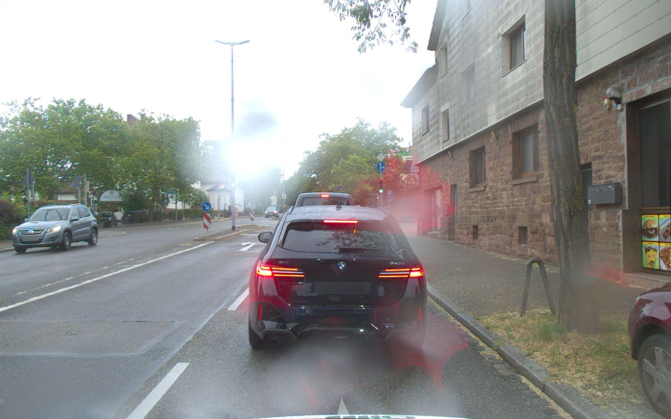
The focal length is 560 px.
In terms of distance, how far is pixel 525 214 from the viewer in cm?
1424

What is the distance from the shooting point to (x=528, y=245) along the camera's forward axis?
14.1 meters

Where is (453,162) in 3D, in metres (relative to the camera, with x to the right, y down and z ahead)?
(4.23, -1.56, 21.24)

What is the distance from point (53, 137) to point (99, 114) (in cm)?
731

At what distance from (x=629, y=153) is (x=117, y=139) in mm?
56684

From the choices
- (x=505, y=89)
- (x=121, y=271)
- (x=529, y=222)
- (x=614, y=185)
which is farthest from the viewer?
(x=505, y=89)

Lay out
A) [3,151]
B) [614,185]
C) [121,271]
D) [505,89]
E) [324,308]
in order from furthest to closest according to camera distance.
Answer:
[3,151], [505,89], [121,271], [614,185], [324,308]

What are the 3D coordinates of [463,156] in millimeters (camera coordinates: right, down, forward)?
(4331, -1669, 19889)

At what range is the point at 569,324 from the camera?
567 centimetres

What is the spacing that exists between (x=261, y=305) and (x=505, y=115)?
1156cm

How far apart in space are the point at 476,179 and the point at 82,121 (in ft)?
159

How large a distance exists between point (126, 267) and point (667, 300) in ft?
40.8

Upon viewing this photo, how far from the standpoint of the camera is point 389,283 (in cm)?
531

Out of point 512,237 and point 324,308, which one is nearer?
point 324,308

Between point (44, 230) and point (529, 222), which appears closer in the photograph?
point (529, 222)

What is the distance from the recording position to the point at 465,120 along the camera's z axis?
18.7m

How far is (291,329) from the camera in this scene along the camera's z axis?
17.2 feet

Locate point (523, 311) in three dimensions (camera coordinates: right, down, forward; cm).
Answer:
(239, 132, 739)

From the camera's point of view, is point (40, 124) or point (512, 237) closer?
point (512, 237)

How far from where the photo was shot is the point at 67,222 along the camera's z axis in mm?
20967

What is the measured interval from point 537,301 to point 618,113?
13.6 ft

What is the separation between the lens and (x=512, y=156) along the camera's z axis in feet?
50.0

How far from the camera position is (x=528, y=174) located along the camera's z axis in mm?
14691
